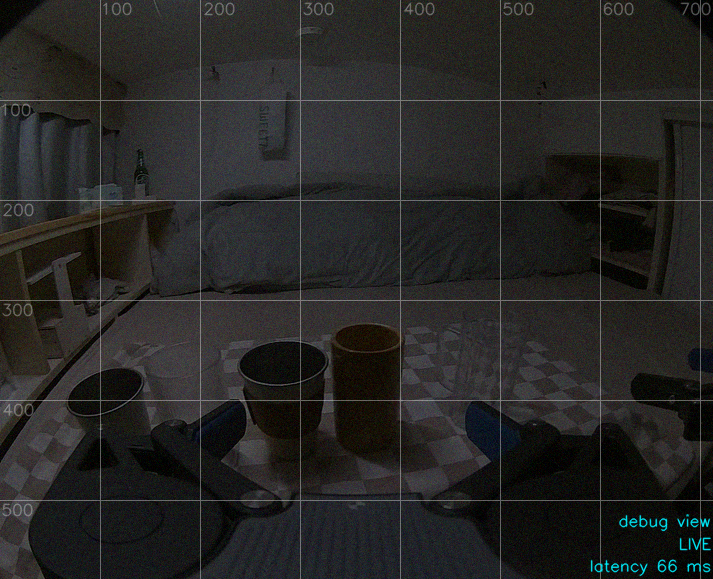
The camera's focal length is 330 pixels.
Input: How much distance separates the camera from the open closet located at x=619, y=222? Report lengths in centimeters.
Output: 128.6 centimeters.
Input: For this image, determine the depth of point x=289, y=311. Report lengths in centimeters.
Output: 91.3 centimeters.
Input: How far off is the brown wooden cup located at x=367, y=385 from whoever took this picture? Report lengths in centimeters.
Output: 30.0 centimeters.
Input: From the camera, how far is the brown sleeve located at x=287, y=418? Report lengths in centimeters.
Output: 28.5 centimeters.
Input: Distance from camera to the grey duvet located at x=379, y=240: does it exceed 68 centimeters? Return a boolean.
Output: True
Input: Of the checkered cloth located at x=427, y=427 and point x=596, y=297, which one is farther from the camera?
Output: Point x=596, y=297.
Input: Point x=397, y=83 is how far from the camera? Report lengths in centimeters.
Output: 125.9 centimeters.
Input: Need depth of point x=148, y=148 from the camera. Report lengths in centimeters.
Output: 113.4 centimeters.
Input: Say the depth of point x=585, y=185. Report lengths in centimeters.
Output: 134.3 centimeters.
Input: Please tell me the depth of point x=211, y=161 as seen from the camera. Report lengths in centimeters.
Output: 123.5 centimeters.
